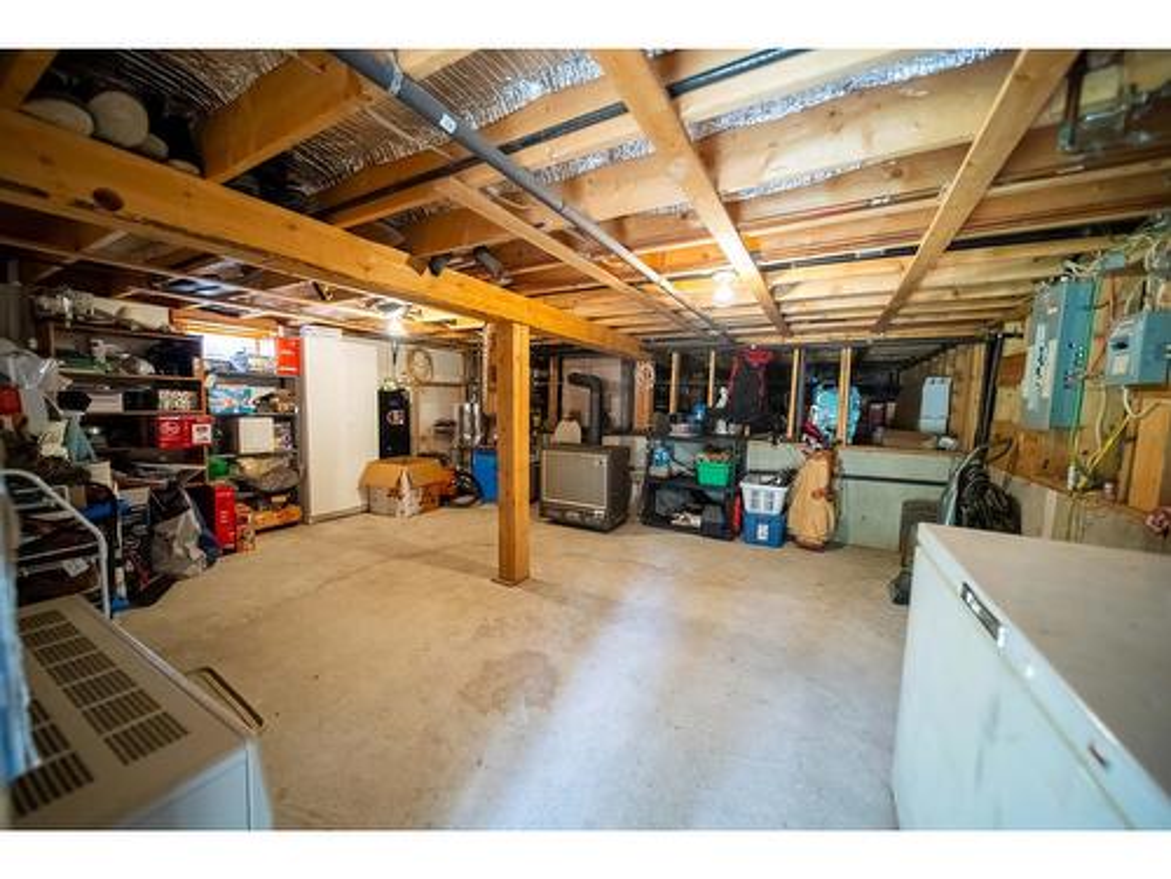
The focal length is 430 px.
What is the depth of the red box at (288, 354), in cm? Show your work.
Opposite edges: (288, 336), (288, 376)
Actual span ≈ 41.1 cm
Apparent span = 376 − 336 = 40 px
Depth = focal length × actual span / apparent span = 430 × 41.1 / 40 = 441.8 cm
